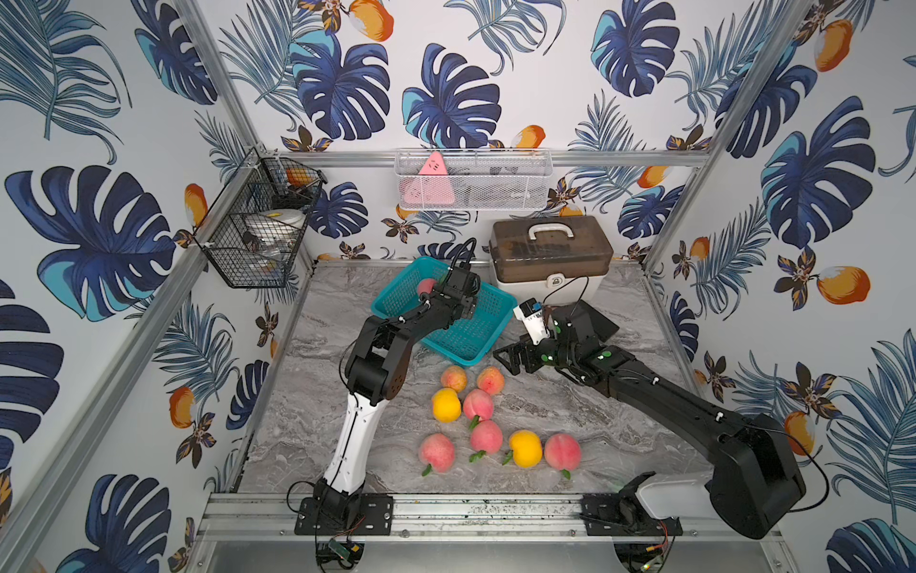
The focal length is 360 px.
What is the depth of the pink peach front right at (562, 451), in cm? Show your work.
Actual size ≈ 8.6 cm
Opposite edges: (543, 451), (582, 451)
Apparent size = 582 − 543 = 39 px
Depth = focal length × actual size ÷ apparent size = 360 × 8.6 ÷ 39 = 79.4 cm
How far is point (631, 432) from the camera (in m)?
0.875
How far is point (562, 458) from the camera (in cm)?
77.9
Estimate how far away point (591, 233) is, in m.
1.045
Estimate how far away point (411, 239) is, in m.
1.205
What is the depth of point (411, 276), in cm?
110.1
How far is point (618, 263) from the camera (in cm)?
127.8
